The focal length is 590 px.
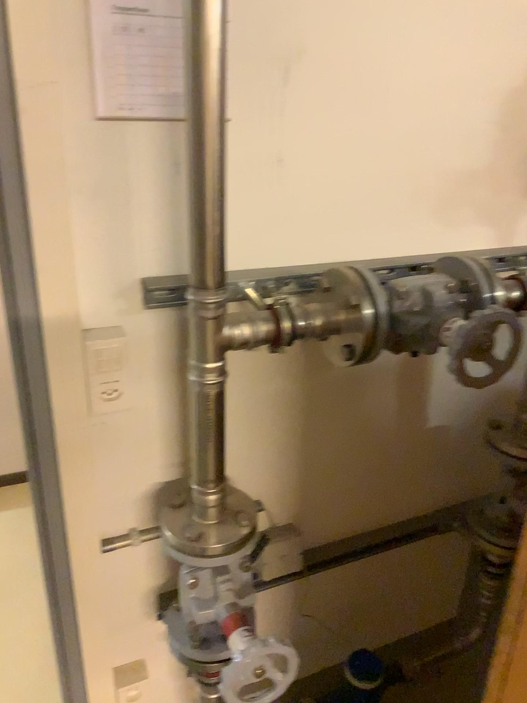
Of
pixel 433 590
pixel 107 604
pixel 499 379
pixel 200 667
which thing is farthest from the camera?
pixel 433 590

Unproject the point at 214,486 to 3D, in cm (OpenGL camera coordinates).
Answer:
(-8, -23, -95)

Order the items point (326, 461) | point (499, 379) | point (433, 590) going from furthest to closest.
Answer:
1. point (433, 590)
2. point (499, 379)
3. point (326, 461)

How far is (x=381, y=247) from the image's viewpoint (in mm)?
1158

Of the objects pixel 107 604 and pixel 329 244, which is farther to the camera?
pixel 107 604

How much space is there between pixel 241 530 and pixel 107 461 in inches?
11.5

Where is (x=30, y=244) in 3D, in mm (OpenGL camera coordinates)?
(-345, 148, -870)

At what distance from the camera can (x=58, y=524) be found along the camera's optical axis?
1.07 meters

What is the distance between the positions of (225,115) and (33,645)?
170 centimetres

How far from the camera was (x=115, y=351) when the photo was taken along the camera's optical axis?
0.98m

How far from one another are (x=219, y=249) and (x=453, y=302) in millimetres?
396

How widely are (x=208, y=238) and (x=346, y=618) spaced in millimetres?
1201

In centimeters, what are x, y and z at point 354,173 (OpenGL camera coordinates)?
(17, 31, -108)

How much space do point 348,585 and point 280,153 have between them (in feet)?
3.61

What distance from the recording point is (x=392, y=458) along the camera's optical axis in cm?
140

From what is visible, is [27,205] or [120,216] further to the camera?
[120,216]

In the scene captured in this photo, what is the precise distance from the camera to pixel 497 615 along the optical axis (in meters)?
1.38

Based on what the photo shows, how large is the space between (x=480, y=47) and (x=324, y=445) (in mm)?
846

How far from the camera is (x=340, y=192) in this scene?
1.08 meters

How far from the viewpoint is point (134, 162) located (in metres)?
0.92

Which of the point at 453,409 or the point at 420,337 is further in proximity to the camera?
the point at 453,409

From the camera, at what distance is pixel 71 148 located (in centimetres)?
87

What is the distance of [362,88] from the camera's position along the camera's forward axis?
3.35 feet
